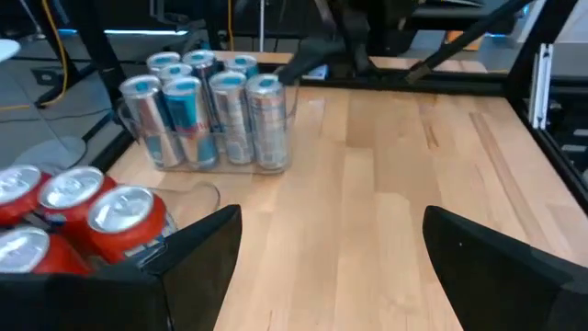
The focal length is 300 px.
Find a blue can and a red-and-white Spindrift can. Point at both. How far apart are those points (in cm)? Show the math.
Blue can: pixel (182, 90), depth: about 39.2 cm
Red-and-white Spindrift can: pixel (131, 224), depth: about 25.2 cm
Offset across the image: about 15.2 cm
Depth offset = 39.2 - 25.2 = 14.0 cm
Straight-line distance = sqrt(offset across the image^2 + depth offset^2) = sqrt(15.2^2 + 14.0^2) = 20.7 cm
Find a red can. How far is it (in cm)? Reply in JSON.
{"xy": [23, 178], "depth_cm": 29.4}
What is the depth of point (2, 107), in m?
2.210
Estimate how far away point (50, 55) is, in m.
2.761
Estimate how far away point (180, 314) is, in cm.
6.5
